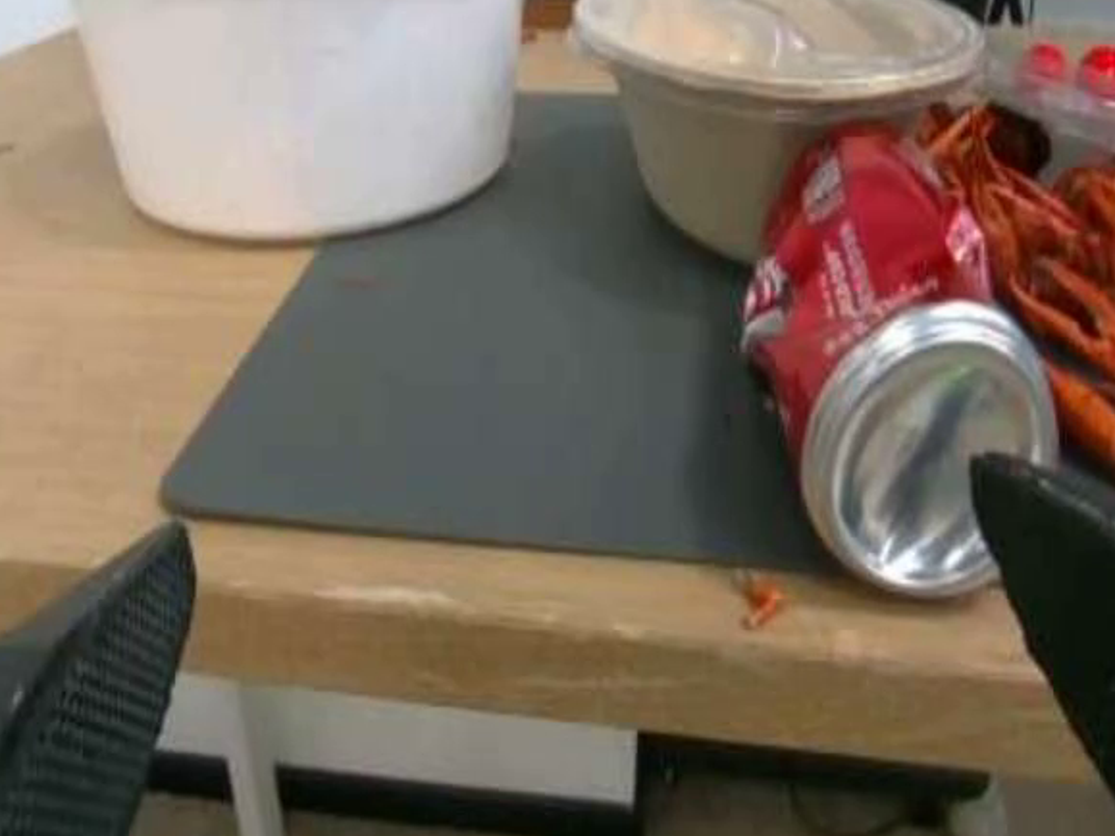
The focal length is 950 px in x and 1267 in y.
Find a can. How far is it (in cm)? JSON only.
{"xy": [900, 374], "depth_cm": 19.7}
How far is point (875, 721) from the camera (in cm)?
21.1
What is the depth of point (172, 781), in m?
1.175
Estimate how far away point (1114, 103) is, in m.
0.430
